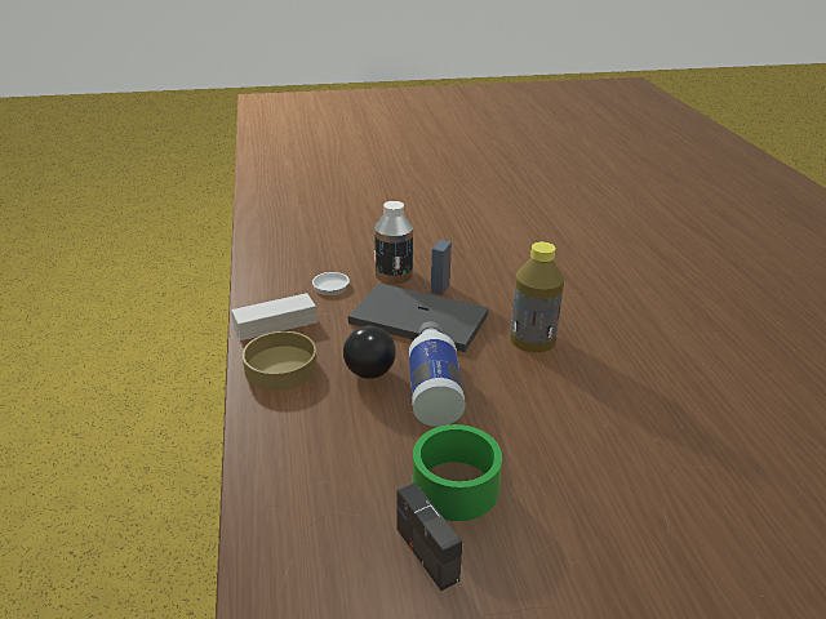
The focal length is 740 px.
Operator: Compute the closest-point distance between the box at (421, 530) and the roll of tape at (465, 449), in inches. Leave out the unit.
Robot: 0.7
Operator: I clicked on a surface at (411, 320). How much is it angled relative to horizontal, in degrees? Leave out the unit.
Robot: 0
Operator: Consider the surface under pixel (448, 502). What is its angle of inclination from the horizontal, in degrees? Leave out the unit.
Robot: 90
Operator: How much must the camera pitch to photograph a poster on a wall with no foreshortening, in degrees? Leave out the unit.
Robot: 32
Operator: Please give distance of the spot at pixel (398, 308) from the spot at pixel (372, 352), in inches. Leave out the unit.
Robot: 6.7
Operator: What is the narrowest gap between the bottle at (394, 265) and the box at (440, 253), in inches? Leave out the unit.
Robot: 1.7
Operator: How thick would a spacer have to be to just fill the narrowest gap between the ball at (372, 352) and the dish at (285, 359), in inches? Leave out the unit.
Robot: 1.4
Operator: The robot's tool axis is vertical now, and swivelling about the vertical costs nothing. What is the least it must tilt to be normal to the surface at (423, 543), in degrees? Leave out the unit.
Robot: 90
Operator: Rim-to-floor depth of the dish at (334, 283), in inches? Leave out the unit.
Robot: 0.3
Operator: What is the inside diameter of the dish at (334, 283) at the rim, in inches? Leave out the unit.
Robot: 2.1
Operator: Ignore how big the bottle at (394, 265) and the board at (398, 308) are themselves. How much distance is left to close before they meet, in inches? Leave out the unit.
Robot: 0.9
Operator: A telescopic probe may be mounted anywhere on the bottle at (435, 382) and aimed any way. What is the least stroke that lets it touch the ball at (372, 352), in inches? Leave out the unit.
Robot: 0.7
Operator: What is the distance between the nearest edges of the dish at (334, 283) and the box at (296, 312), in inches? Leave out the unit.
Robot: 1.7
